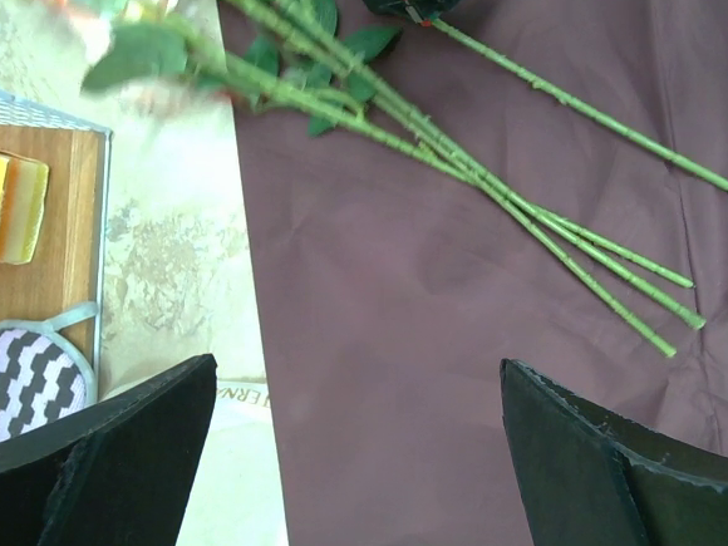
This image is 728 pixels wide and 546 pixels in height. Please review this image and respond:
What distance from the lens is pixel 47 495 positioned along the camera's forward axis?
7.3 centimetres

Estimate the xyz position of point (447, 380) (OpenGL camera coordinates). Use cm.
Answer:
(5.4, -7.0, -31.4)

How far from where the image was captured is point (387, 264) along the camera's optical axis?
0.321 metres

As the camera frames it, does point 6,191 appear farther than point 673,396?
Yes

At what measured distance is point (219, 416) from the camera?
0.345 metres

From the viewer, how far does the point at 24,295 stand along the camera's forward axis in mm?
357

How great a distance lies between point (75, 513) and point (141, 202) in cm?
30.9

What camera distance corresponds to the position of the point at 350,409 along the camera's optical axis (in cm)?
32.5

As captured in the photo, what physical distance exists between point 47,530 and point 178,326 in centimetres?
29.1

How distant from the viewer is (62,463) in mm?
76

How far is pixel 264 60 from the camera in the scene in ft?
1.086

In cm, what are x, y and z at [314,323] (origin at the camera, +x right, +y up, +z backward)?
(-3.3, -3.4, -33.1)

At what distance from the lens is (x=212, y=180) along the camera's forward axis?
34.3 centimetres

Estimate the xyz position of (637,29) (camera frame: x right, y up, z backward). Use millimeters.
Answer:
(164, 146, -288)

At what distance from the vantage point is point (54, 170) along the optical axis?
350mm

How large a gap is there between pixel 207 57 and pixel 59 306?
0.665 feet

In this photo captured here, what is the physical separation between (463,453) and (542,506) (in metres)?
0.216

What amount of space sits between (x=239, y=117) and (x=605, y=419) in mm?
309

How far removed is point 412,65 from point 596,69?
0.113 metres

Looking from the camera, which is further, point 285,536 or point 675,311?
point 285,536
